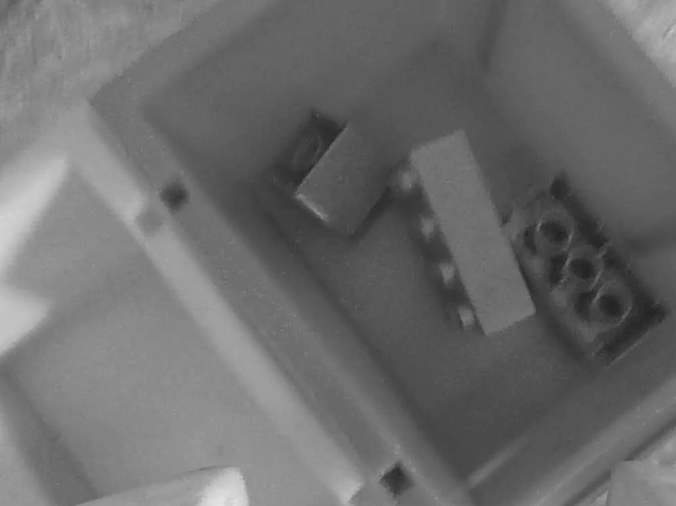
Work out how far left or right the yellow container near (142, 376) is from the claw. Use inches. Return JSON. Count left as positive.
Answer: {"left_in": 4.4}
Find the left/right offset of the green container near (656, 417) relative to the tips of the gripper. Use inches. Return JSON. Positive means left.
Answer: {"left_in": -2.8}
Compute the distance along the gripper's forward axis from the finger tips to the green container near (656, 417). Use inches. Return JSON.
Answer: {"estimate_in": 2.5}
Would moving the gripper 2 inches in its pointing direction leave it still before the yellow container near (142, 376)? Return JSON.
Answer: {"estimate": true}
